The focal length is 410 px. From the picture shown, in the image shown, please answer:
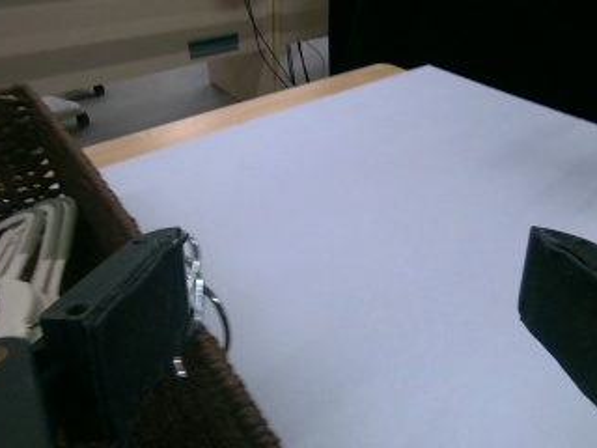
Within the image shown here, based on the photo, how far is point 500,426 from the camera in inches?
9.04

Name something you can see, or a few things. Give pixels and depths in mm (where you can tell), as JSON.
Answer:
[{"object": "white tabletop", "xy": [383, 187], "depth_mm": 416}, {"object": "hangers", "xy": [28, 243]}]

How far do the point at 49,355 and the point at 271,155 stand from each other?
412 millimetres

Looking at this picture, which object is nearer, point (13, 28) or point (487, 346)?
point (487, 346)

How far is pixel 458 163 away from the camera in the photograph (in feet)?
1.490

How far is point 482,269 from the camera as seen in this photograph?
327 mm

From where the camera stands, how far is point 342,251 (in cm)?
34.4

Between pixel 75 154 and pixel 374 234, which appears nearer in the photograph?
pixel 75 154

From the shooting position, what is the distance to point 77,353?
2.41 inches

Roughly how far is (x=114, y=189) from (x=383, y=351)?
0.989 ft

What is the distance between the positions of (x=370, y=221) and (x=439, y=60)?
3.393ft

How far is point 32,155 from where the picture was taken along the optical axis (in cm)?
33.3

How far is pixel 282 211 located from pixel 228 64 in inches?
70.73

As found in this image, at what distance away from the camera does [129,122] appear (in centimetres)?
181.2

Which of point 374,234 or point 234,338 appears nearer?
point 234,338

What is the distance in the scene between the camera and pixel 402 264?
1.086ft

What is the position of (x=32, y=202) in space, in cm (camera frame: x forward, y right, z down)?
(35.1, -22.6, -1.8)

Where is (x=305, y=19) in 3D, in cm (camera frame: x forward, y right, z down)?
(173.1, 3.0, -87.7)
